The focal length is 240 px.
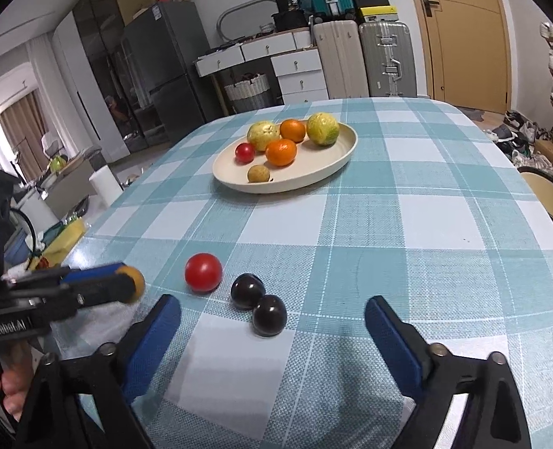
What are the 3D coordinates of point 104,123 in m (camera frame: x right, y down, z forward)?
(-2.282, -1.389, 2.439)

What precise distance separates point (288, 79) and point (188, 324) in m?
1.804

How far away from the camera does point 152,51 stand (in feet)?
5.234

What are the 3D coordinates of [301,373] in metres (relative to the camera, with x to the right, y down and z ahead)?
(0.016, 0.092, 0.129)

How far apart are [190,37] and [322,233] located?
2.378 metres

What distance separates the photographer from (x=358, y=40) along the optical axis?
1240 millimetres

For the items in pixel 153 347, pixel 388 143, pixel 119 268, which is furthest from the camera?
pixel 388 143

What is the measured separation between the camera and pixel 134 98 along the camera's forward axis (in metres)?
2.157

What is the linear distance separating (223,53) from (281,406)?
2.079m

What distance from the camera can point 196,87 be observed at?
1793 mm

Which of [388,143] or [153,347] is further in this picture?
[388,143]

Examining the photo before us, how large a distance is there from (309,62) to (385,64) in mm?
543

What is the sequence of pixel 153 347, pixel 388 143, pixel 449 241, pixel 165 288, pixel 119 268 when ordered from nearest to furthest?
pixel 153 347
pixel 119 268
pixel 449 241
pixel 165 288
pixel 388 143

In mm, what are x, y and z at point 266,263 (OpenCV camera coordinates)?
(-9, 34, 207)

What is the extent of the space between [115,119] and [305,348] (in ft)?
11.269

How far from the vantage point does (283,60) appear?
145.2 centimetres

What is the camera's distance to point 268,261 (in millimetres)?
209

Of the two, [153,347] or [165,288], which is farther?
[165,288]

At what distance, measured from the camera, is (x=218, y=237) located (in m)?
0.252

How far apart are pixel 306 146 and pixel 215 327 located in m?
0.288

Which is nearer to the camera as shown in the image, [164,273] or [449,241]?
[449,241]

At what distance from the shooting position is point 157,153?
2332 millimetres

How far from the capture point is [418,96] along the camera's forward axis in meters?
1.736
